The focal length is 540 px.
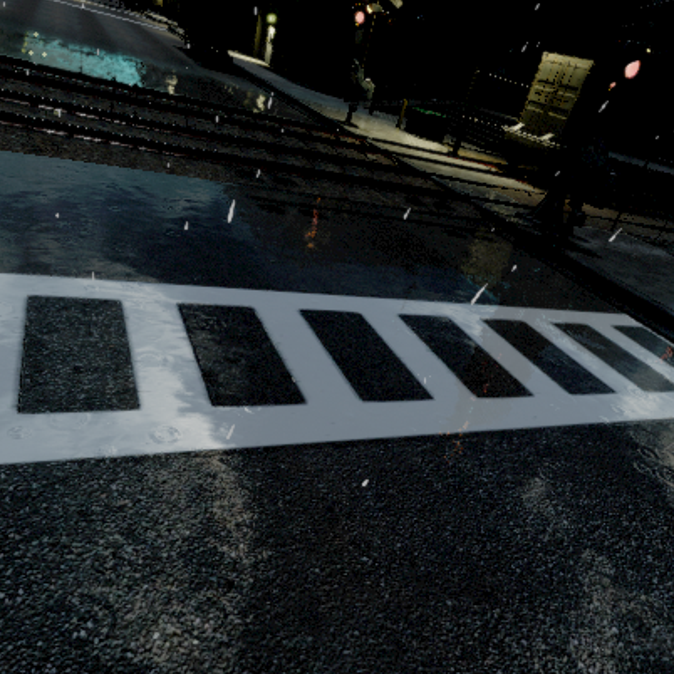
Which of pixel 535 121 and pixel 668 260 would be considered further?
pixel 535 121

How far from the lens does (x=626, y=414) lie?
6.20m

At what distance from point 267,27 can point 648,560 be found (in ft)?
157

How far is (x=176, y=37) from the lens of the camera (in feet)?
157

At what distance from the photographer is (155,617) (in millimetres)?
2689

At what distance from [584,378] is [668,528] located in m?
2.62

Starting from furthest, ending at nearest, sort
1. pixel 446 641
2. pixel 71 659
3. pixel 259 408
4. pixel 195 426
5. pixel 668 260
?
pixel 668 260
pixel 259 408
pixel 195 426
pixel 446 641
pixel 71 659

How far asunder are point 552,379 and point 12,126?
32.7ft

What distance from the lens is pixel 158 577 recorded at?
2900 millimetres

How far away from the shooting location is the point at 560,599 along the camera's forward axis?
137 inches

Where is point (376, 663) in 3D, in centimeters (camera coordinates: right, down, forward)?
(21, 178, 276)

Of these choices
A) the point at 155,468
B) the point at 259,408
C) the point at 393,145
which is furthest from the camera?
the point at 393,145

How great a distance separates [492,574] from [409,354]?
299 centimetres

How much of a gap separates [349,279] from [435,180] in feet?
29.7

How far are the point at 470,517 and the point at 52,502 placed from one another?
2.88 m

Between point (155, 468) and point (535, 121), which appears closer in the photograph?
point (155, 468)

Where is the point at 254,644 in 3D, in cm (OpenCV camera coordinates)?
(-44, 163, 269)

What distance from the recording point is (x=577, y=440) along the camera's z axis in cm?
541

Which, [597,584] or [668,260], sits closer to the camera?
[597,584]

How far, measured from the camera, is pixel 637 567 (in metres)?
3.95

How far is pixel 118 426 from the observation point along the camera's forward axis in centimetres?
391

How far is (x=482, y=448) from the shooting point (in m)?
4.84

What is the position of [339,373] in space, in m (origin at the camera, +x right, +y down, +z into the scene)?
(0.02, 0.38, 5.40)
